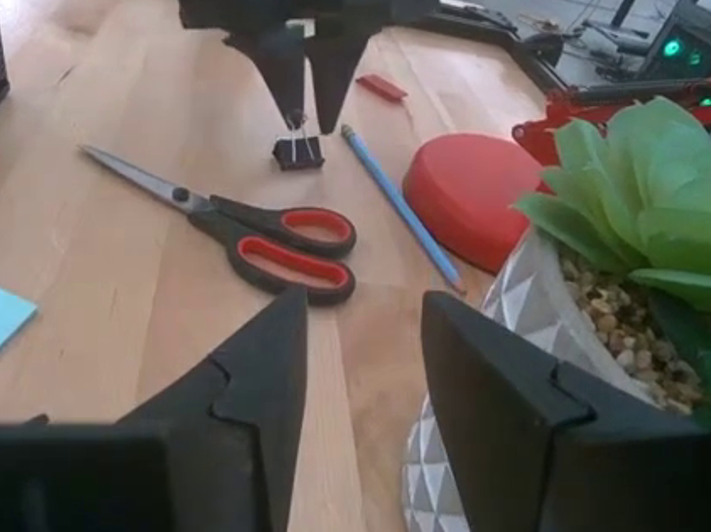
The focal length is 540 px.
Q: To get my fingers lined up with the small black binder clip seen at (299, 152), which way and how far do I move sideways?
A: 0.8 in to the left, approximately.
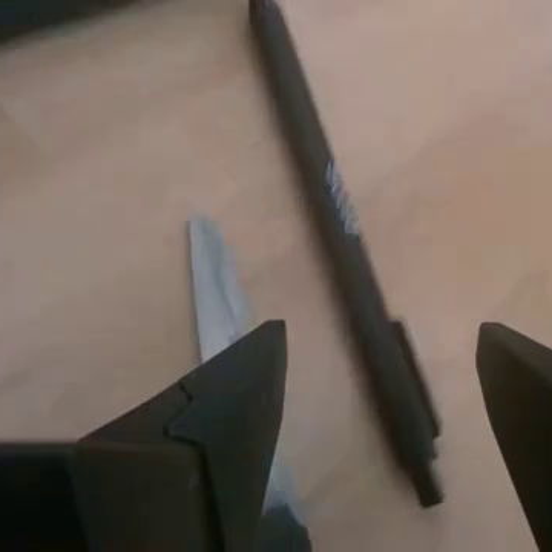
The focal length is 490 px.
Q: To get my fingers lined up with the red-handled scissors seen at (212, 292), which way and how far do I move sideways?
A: 1.5 in to the left, approximately.
